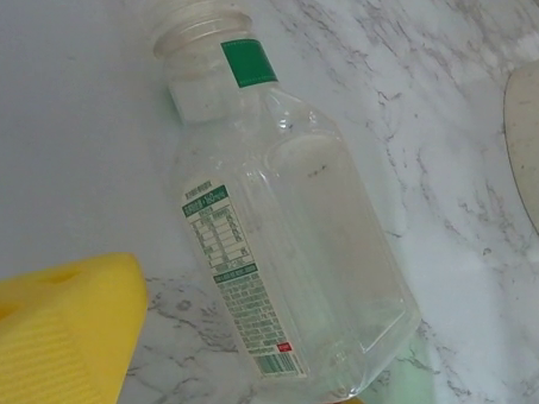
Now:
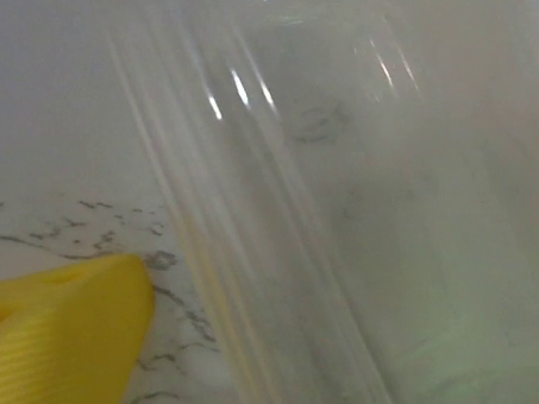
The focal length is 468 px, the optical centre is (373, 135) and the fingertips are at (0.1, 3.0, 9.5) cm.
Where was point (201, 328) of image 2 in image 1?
[205, 339]
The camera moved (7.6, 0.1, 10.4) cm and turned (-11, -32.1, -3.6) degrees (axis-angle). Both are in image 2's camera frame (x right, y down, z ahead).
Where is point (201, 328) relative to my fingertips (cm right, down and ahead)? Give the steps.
In image 1: (205, 339)
Lens distortion: small
With the camera's turn undone = (205, 339) rotated by (11, 32.1, 3.6) degrees = (469, 230)
Disparity in x = 469 − 201 = 268 px
Pixels from centre = 469 − 373 = 96 px
Depth = (focal length × move right − pixels from centre × move ahead) ÷ disparity = (468 × 7.6 − 96 × 10.4) ÷ 268 = (3556.8 − 998.4) ÷ 268 = 2558.4 ÷ 268 = 9.5 cm
Right of the camera = (x − centre x) × depth ÷ focal length = (201 − 373) × 9.5 ÷ 468 = -3.5 cm
Down from the camera = (y − centre y) × depth ÷ focal length = (328 − 135) × 9.5 ÷ 468 = 3.9 cm
From the fingertips = (right, down, depth) − fingertips = (-3.5, 3.9, 9.5) − (0.1, 3.0, 9.5) = (-3.6, 0.9, 0.0) cm
Between the fingers? maybe
